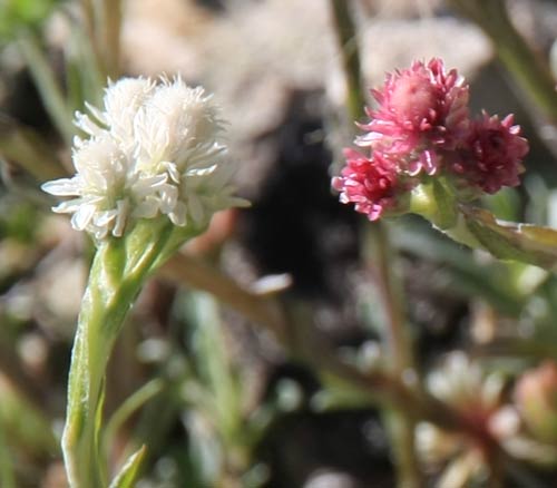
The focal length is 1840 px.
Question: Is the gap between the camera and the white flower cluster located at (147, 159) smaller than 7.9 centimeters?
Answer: no

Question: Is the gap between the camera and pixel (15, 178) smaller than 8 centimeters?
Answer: no

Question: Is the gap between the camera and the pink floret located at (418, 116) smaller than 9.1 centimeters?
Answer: no

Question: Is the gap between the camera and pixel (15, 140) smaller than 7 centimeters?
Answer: no

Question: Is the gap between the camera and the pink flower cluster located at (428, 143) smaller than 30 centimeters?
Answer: yes

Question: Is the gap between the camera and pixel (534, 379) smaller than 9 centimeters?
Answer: no

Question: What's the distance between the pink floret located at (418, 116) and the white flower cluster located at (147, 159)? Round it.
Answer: 2 centimeters

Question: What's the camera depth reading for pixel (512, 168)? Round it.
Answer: 12 centimeters

